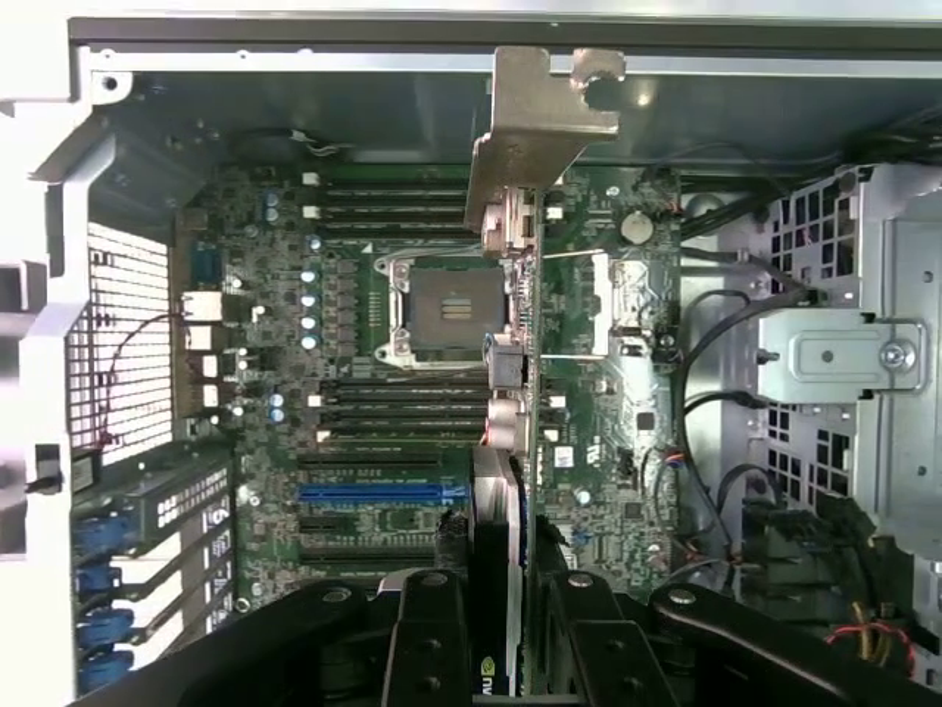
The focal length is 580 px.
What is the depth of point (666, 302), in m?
0.370
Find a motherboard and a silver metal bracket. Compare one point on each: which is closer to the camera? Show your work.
Motherboard: at (348, 386), depth: about 36.6 cm
Silver metal bracket: at (822, 354), depth: about 29.4 cm
Compare the depths: 29.4 < 36.6
Closer: silver metal bracket
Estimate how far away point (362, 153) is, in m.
0.350
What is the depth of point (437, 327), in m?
0.366
